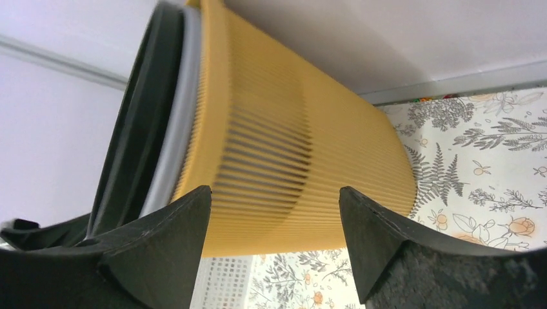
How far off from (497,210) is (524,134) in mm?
82

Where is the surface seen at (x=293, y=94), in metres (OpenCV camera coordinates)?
(0.015, -0.055, 0.241)

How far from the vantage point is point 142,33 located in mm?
395

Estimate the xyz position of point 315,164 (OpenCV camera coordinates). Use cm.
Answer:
(3.3, 0.6, 23.6)

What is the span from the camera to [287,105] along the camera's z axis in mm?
229

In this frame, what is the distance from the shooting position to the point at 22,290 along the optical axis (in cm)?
4.4

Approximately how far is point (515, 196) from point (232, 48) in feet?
1.00

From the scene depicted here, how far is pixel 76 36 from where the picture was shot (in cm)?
45.8

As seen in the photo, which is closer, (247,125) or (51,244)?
(247,125)

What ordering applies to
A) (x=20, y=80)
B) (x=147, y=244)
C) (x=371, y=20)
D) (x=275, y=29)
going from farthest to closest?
1. (x=20, y=80)
2. (x=275, y=29)
3. (x=371, y=20)
4. (x=147, y=244)

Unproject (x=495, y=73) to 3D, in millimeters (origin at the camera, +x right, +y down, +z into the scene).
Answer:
(246, -95, 310)

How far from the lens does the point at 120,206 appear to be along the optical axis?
186 millimetres

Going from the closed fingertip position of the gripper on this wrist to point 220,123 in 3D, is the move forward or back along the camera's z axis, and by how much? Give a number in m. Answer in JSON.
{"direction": "forward", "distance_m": 0.030}

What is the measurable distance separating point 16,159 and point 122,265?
0.71 m

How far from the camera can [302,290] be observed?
479 mm

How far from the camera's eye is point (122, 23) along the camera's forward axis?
0.38 meters

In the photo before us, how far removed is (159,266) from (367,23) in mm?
291

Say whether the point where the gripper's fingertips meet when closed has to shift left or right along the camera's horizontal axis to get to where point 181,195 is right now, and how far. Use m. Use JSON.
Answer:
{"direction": "left", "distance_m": 0.059}

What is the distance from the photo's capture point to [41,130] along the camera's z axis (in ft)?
1.93

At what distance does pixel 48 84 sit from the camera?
59.2 cm

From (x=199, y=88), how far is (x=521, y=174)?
315 millimetres

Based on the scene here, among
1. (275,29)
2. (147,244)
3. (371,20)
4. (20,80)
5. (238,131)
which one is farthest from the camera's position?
(20,80)

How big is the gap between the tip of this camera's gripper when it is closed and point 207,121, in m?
0.06

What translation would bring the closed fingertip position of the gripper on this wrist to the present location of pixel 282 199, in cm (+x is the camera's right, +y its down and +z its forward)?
(0.6, 1.5, 7.7)

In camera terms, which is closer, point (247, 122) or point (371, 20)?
point (247, 122)

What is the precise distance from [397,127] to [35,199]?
0.72 meters

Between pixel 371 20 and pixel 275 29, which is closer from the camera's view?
pixel 371 20
